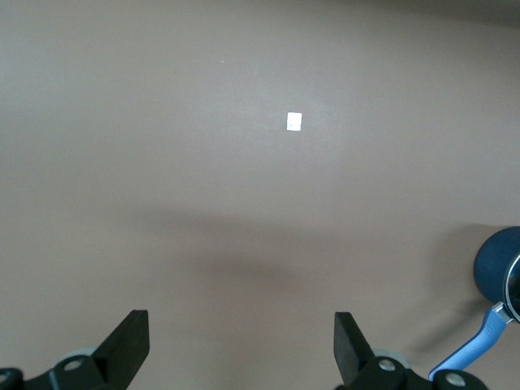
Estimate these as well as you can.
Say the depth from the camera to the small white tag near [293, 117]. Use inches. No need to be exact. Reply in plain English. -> The small white tag near [293, 117] lies at roughly 22 inches from the camera.
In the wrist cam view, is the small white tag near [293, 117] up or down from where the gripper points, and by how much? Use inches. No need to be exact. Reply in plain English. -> In the wrist camera image, the vertical offset of the small white tag near [293, 117] from the gripper's pointing line is 7 inches up.
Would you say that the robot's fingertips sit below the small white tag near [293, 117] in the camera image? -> Yes.
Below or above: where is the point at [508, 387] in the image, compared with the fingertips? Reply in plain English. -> In the image, the point at [508, 387] is below the fingertips.
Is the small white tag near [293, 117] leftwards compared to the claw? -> No
